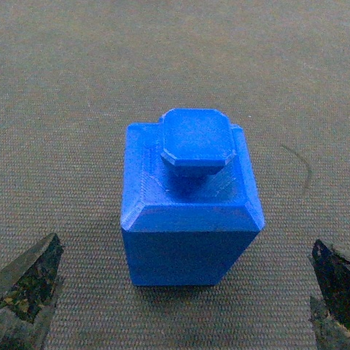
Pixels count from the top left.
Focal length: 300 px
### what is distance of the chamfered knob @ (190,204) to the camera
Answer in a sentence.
In camera coordinates, the chamfered knob @ (190,204) has a depth of 90 millimetres.

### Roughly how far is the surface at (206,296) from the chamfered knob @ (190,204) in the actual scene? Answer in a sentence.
A straight line from the surface at (206,296) to the chamfered knob @ (190,204) would be 76 millimetres long.

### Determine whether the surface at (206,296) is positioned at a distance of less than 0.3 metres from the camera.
Yes

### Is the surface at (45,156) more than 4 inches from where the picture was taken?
Yes

